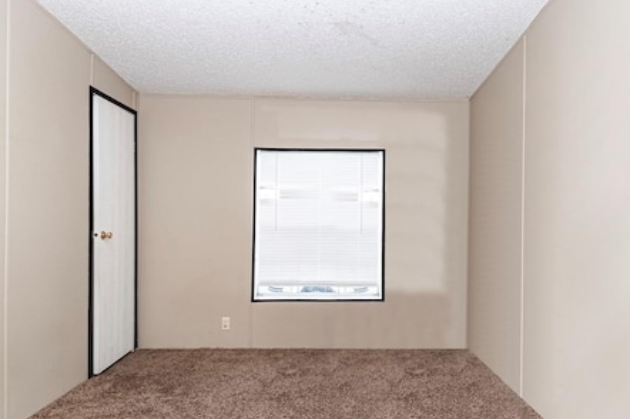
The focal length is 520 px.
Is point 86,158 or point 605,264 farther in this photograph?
point 86,158

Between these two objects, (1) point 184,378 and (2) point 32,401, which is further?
(1) point 184,378

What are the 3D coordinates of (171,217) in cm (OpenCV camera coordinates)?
(-138, 8, 515)

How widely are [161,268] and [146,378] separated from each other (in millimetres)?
1332

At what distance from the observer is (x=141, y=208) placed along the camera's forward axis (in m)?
5.14

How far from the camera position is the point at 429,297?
5053 millimetres

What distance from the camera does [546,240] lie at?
115 inches

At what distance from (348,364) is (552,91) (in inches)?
108

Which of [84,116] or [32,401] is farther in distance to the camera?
[84,116]

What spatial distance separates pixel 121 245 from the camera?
4683 millimetres

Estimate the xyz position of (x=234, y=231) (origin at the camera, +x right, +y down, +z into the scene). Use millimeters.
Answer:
(-778, 217, 5115)

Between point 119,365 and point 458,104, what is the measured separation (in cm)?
390

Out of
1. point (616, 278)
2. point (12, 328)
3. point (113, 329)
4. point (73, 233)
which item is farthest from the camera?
point (113, 329)

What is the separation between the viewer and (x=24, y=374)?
307 centimetres

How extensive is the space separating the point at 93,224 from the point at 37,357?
1130mm

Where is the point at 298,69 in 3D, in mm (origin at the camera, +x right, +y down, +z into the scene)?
(-128, -1152, 4280)

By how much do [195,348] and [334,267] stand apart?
1.54m

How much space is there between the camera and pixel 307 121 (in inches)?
201

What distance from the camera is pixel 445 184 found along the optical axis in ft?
16.6

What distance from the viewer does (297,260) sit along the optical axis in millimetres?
5146

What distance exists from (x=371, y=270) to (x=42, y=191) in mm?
2983

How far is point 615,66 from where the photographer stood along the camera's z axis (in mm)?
2160

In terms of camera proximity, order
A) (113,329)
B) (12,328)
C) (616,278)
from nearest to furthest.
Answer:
(616,278) < (12,328) < (113,329)
